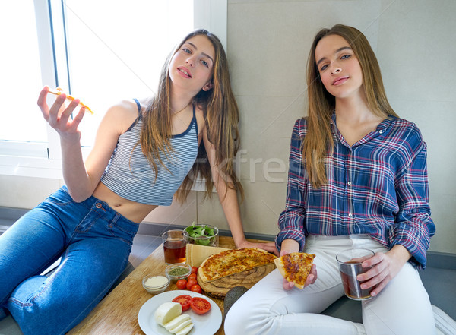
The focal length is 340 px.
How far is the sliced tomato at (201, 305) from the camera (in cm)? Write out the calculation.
Endpoints: (190, 305), (210, 305)
True size ≈ 7.4 cm
Size in pixels = 210 − 190 = 20 px
Depth = focal length × true size / size in pixels = 340 × 7.4 / 20 = 125.8 cm
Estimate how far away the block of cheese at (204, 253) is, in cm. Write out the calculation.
Endpoints: (187, 244), (230, 249)
True size ≈ 19.2 cm
Size in pixels = √((230 − 187)² + (249 − 244)²) = 43 px
Depth = focal length × true size / size in pixels = 340 × 19.2 / 43 = 151.8 cm
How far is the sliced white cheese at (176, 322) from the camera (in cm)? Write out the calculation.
Endpoints: (166, 330), (190, 316)
True size ≈ 9.0 cm
Size in pixels = √((190 − 166)² + (330 − 316)²) = 28 px
Depth = focal length × true size / size in pixels = 340 × 9.0 / 28 = 109.3 cm
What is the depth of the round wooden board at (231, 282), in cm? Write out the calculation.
Endpoints: (197, 274), (275, 268)
True size ≈ 30.5 cm
Size in pixels = √((275 − 197)² + (274 − 268)²) = 78 px
Depth = focal length × true size / size in pixels = 340 × 30.5 / 78 = 132.9 cm
